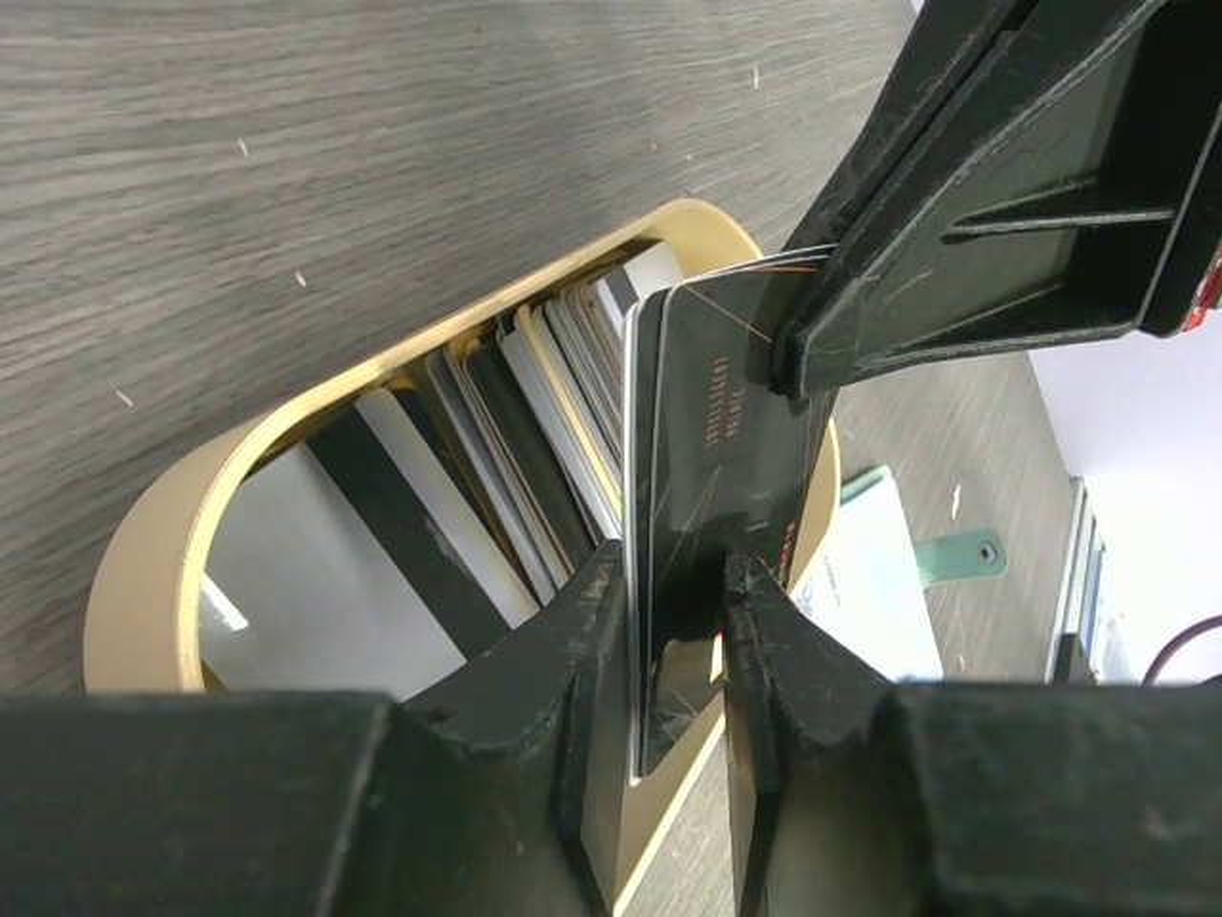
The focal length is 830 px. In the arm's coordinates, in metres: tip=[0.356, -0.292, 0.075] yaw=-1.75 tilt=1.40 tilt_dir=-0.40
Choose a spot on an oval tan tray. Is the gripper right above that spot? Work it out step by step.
Oval tan tray: pixel (144, 587)
Spot straight below the gripper: (510, 601)
Offset right in the image ≈ -0.075 m
Offset up in the image ≈ -0.017 m
Image right, in the arm's axes = (cos(yaw), sin(yaw)) = (cos(-1.75), sin(-1.75)) = (-0.178, -0.984)
Image up, in the arm's axes = (-sin(yaw), cos(yaw)) = (0.984, -0.178)
Move = offset right × image right + offset up × image up = -0.075 × (-0.178, -0.984) + (-0.017) × (0.984, -0.178) = (-0.003, 0.077) m
New position = tip + move = (0.356, -0.292) + (-0.003, 0.077) = (0.353, -0.215) m
Length of the move = √((-0.003)² + 0.077²) = 0.077 m
Lined up (within 0.02 m)? 0.077 ≥ 0.02, so no
